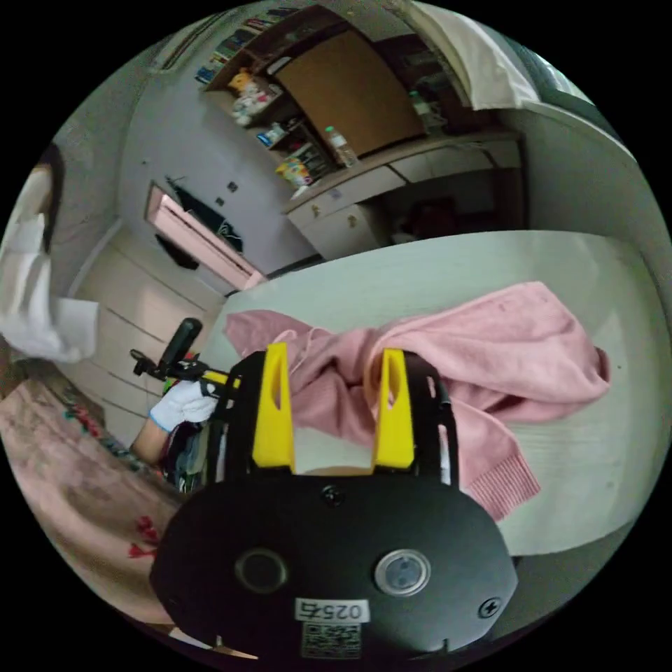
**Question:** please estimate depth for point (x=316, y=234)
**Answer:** 1.199m.

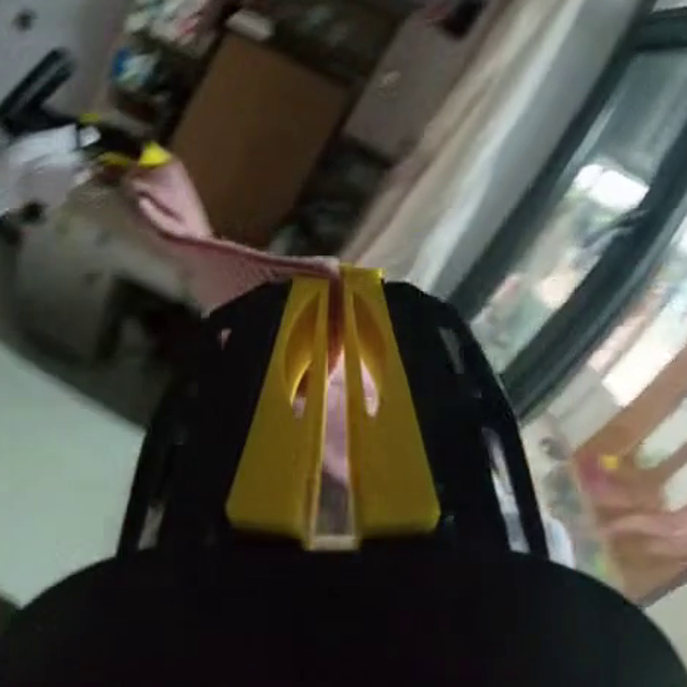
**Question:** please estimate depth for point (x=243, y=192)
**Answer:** 1.483m.

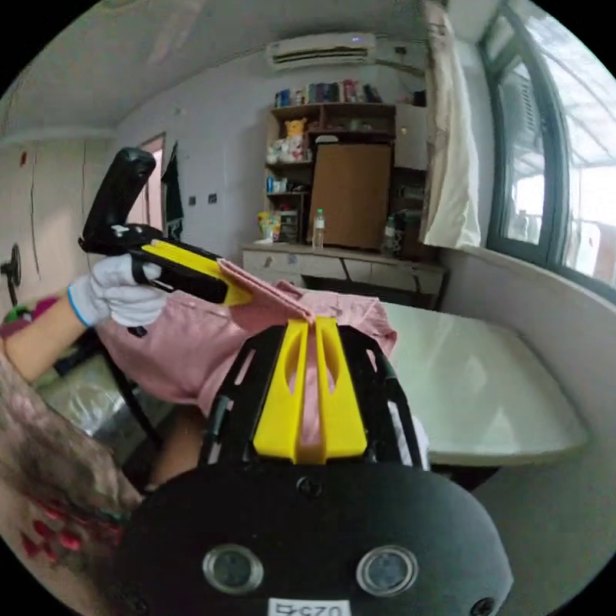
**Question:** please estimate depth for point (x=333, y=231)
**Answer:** 1.439m.

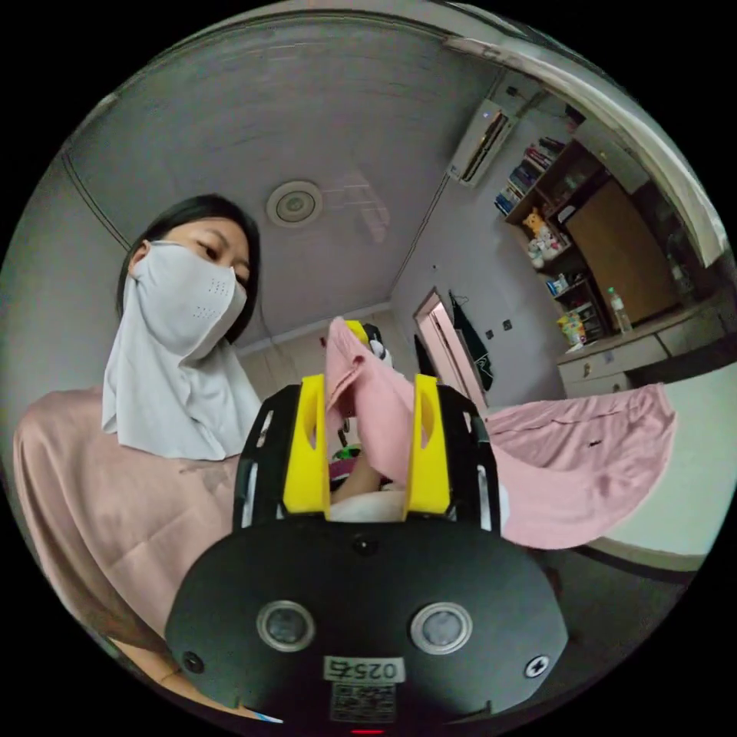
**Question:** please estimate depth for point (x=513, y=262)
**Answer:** 1.552m.

